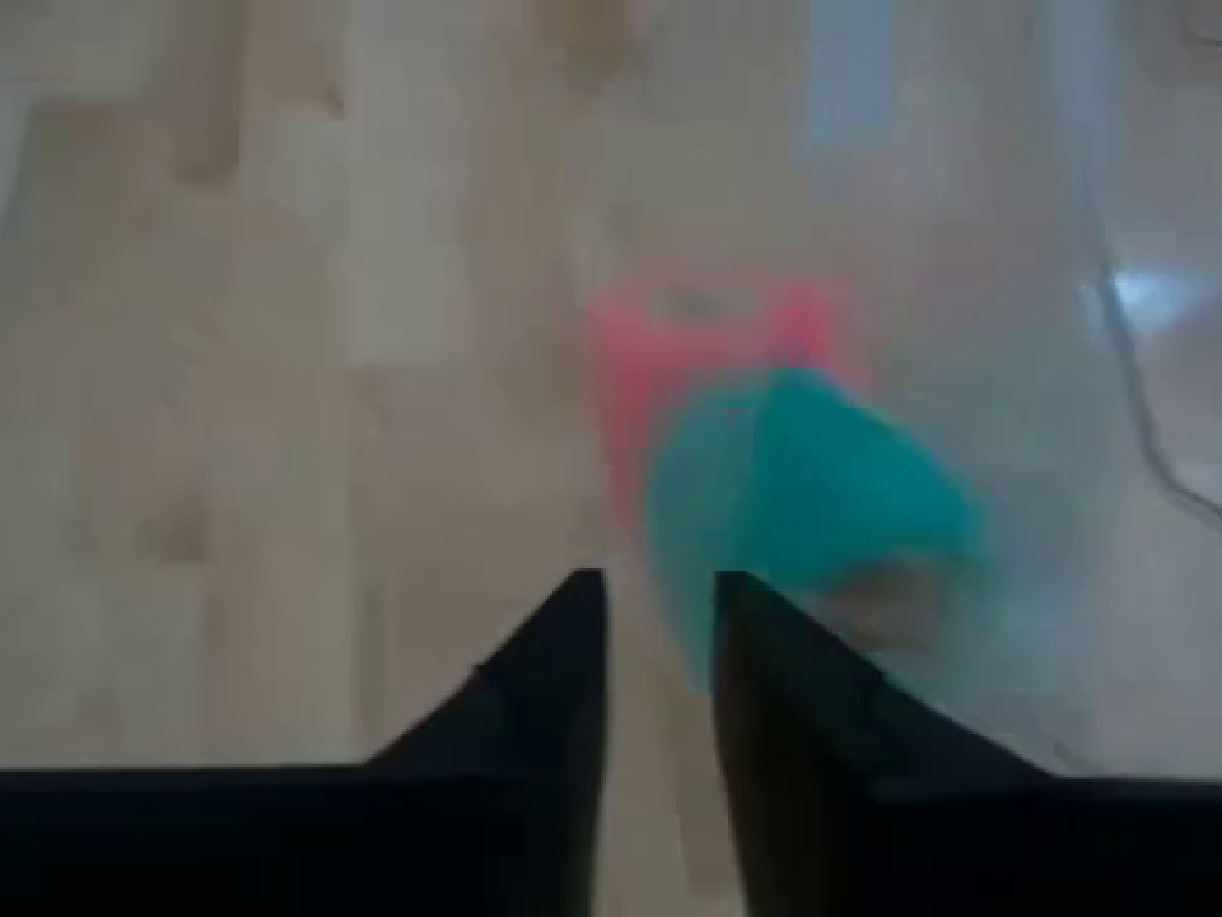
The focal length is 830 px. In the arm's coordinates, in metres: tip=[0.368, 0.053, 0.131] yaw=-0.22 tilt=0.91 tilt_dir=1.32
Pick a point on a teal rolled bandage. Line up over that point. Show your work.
Teal rolled bandage: pixel (821, 497)
Going straight down, the gripper lands at: (590, 787)
Offset right in the image ≈ 0.074 m
Offset up in the image ≈ 0.088 m
Image right, in the arm's axes = (cos(yaw), sin(yaw)) = (cos(-0.22), sin(-0.22)) = (0.976, -0.218)
Image up, in the arm's axes = (-sin(yaw), cos(yaw)) = (0.218, 0.976)
Move = offset right × image right + offset up × image up = 0.074 × (0.976, -0.218) + 0.088 × (0.218, 0.976) = (0.091, 0.070) m
Goal = tip + move = (0.368, 0.053) + (0.091, 0.070) = (0.459, 0.123) m
Length of the move = √(0.091² + 0.070²) = 0.115 m
Lined up before the move (within 0.02 m)? 0.115 ≥ 0.02, so no
